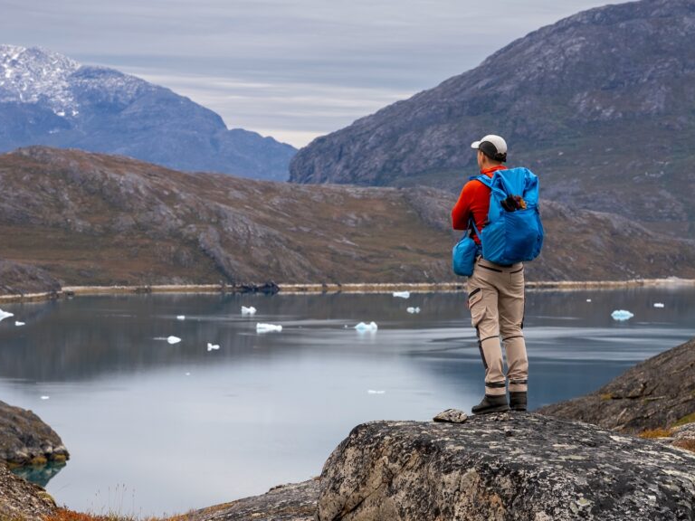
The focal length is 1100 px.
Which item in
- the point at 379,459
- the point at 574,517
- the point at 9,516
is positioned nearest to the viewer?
the point at 574,517

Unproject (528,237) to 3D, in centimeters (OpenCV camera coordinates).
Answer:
(232, -30, 1413)

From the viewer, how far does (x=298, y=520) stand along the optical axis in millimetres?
14857

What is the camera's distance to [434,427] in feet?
42.2

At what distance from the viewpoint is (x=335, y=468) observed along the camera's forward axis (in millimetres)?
13320

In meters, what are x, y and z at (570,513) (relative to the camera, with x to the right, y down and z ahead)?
(2.11, 2.39, 10.46)

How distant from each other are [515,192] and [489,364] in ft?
7.82

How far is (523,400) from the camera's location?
15.0m

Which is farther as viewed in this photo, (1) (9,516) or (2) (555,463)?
(1) (9,516)

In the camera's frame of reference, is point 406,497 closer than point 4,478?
Yes

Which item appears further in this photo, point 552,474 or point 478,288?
point 478,288

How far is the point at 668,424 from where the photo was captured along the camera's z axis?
105ft

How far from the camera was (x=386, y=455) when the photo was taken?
1260 cm

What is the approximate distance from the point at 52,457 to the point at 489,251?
216ft

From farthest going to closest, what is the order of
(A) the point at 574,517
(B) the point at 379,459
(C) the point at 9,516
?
(C) the point at 9,516 → (B) the point at 379,459 → (A) the point at 574,517

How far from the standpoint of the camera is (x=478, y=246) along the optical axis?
575 inches

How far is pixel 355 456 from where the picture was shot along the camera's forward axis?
42.8 feet

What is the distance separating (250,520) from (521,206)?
241 inches

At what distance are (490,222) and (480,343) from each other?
1.72m

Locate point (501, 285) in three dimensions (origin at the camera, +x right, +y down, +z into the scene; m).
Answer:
(2.04, 0.33, 14.62)

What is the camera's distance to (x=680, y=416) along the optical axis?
104ft

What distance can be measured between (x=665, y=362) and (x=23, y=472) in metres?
46.6

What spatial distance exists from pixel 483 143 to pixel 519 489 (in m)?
5.77
